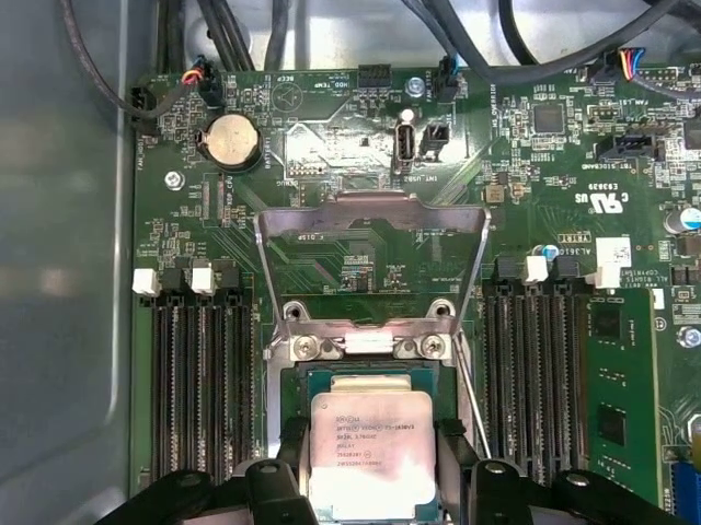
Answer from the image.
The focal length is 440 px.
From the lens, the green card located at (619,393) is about 0.139 m away.
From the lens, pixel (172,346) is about 0.163 m away.
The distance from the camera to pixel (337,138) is 0.170 m.
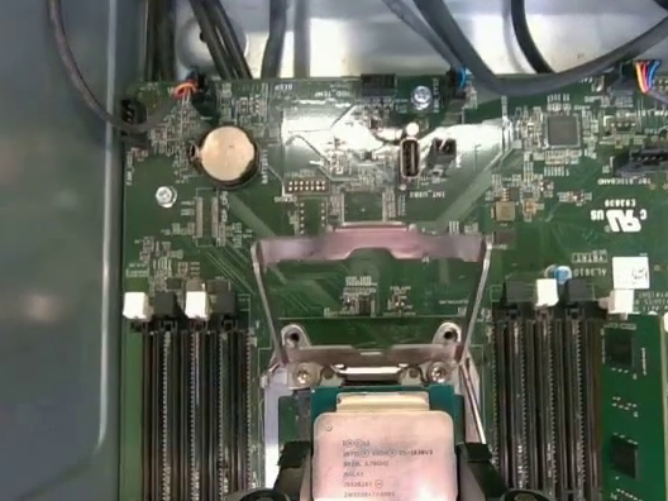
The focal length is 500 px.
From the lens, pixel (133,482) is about 0.177 m away.
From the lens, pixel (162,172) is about 0.189 m away.
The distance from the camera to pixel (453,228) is 0.181 m.
